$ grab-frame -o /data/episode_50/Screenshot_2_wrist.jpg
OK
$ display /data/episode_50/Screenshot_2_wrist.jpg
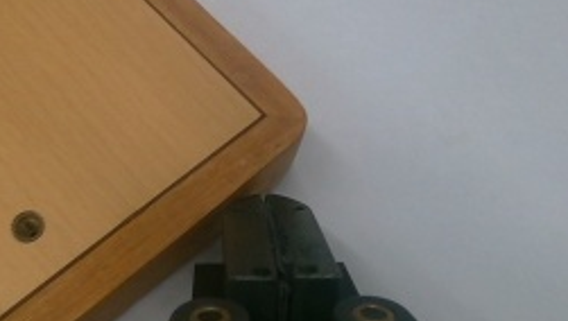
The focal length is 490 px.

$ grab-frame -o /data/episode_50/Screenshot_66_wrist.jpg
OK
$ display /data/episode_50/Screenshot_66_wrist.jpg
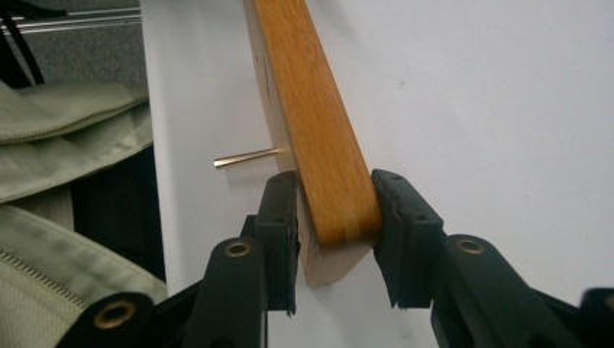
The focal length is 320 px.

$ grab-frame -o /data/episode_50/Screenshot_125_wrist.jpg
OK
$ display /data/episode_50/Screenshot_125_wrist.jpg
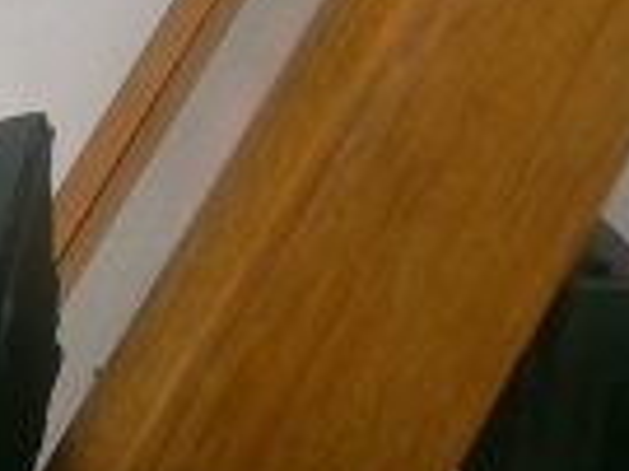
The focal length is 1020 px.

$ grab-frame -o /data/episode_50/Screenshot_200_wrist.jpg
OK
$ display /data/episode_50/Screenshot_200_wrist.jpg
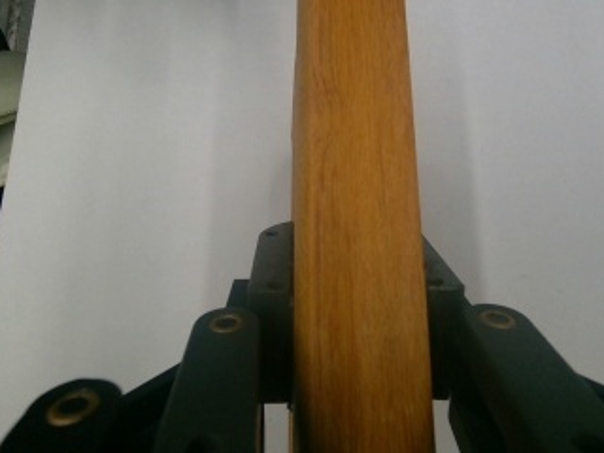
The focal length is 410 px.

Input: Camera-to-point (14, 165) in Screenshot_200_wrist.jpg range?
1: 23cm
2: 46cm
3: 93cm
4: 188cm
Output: 1
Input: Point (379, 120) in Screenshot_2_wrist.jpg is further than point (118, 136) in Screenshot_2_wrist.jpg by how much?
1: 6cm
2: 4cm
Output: 2
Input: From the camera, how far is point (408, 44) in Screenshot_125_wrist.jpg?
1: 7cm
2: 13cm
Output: 1
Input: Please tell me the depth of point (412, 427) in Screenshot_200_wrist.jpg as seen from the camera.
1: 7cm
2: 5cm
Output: 1
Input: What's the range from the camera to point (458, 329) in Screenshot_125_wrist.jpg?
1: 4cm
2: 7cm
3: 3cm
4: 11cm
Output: 2
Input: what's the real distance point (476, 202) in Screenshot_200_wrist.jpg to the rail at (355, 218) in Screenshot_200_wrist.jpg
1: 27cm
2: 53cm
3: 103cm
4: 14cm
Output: 4
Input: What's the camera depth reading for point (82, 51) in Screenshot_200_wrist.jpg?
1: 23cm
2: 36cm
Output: 1
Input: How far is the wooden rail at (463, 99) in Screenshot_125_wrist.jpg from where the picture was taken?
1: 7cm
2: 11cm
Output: 1
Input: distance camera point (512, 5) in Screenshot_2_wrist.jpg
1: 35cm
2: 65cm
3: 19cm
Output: 3
